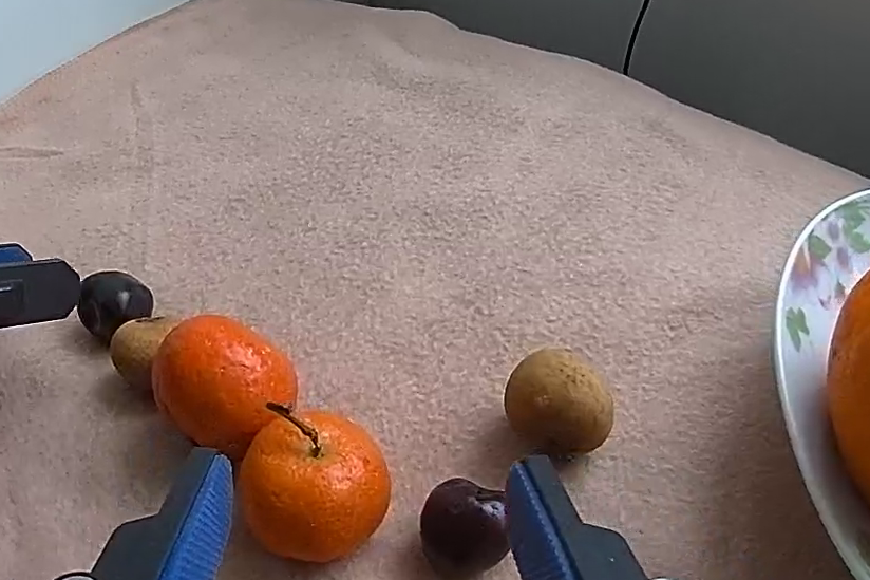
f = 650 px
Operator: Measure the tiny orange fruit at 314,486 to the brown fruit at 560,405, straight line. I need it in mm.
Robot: 64 millimetres
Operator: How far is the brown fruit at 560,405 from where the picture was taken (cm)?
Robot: 15.5 centimetres
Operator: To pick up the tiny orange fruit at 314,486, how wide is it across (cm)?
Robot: 3.6 centimetres
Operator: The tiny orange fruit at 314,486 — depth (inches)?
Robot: 5.6 inches
